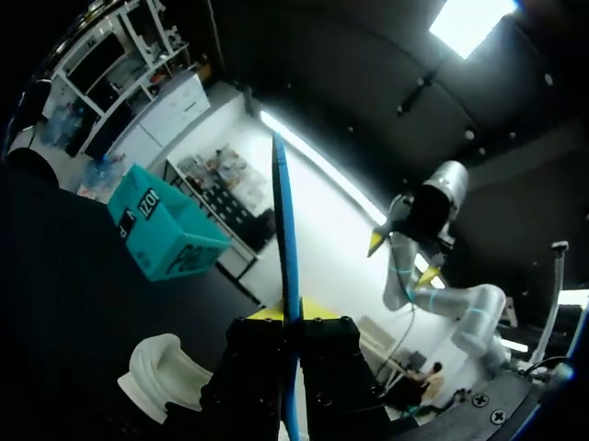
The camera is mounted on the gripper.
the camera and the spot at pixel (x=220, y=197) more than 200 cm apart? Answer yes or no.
yes
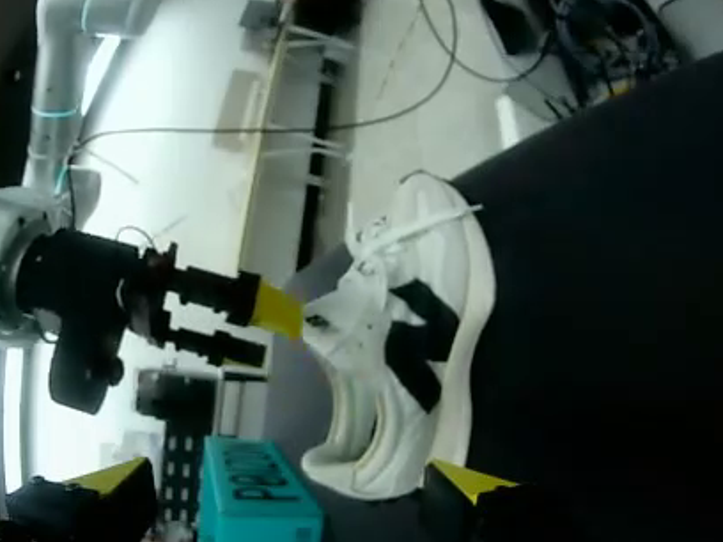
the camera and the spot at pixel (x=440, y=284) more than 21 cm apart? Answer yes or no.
yes
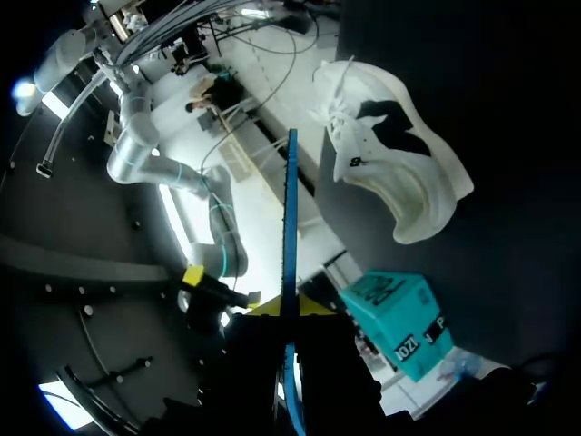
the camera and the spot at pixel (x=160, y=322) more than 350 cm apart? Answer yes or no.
no
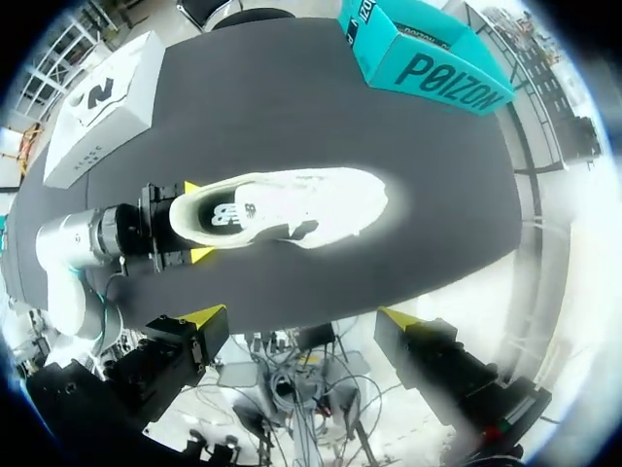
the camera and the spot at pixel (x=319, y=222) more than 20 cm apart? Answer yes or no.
yes
